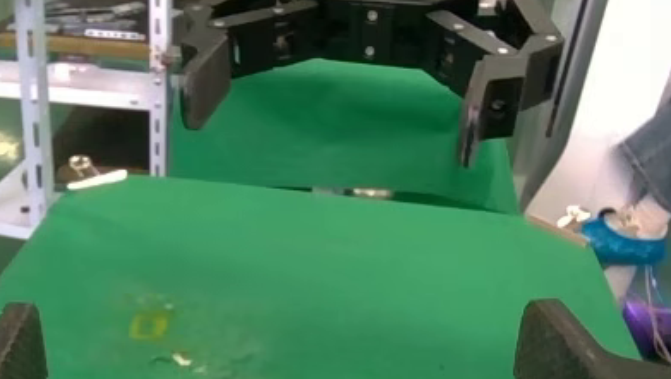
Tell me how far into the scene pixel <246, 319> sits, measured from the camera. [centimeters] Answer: 66.6 centimeters.
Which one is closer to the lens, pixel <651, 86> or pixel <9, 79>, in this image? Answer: Pixel <9, 79>.
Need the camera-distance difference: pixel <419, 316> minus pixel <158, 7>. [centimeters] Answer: -67.5 centimeters.
